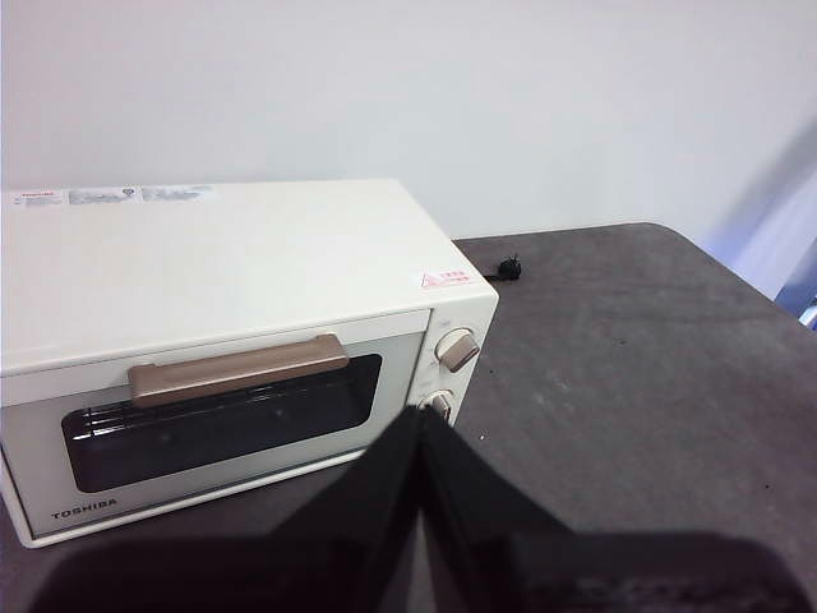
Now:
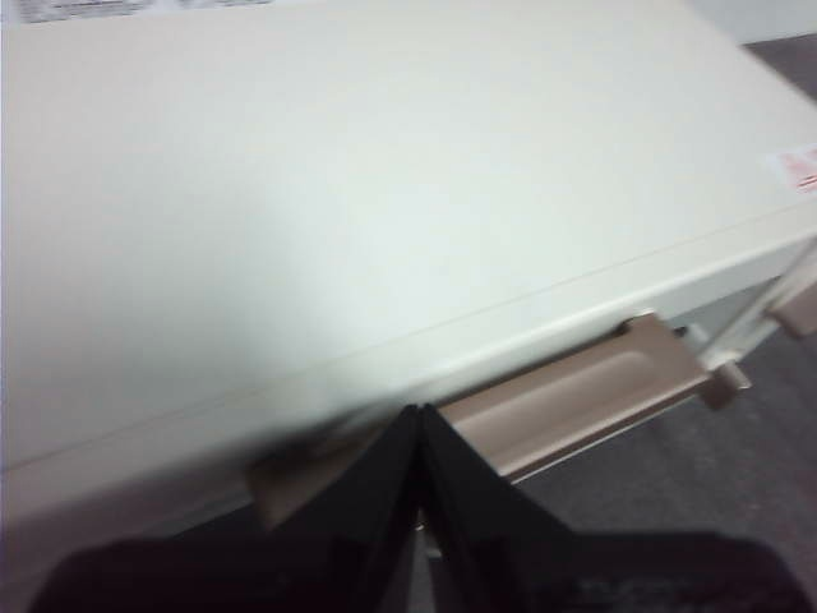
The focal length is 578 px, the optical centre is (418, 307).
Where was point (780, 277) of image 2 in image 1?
[426, 332]
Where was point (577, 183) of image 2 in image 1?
[310, 279]
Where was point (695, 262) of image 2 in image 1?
[350, 311]
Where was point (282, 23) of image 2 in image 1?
[190, 206]
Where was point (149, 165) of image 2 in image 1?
[111, 260]
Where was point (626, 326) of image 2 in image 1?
[317, 337]
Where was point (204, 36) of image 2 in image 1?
[149, 210]
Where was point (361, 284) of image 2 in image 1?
[191, 307]
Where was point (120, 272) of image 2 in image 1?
[90, 296]
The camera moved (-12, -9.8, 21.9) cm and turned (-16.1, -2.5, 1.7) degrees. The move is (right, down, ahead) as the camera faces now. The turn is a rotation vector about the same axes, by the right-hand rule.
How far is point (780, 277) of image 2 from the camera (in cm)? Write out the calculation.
Same point in image 1: (426, 332)
Lens distortion: small
Corrected for the turn = (426, 332) rotated by (16.1, 2.5, -1.7) degrees = (450, 166)
Disparity in x = 450 − 780 = -330 px
Pixels from centre = 450 − 418 = 32 px
Depth = (focal length × move right − pixels from centre × move ahead) / disparity = (578 × (-12) − 32 × 21.9) / (-330) = (-6936 − 700.8) / (-330) = -7636.8 / (-330) = 23.1 cm
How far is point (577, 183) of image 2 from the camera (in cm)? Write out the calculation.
Same point in image 1: (310, 279)
Lens distortion: small
Corrected for the turn = (310, 279) rotated by (16.1, 2.5, -1.7) degrees = (328, 113)
Disparity in x = 328 − 577 = -249 px
Pixels from centre = 328 − 418 = -90 px
Depth = (focal length × move right − pixels from centre × move ahead) / disparity = (578 × (-12) − (-90) × 21.9) / (-249) = (-6936 − (-1971)) / (-249) = -4965 / (-249) = 19.9 cm
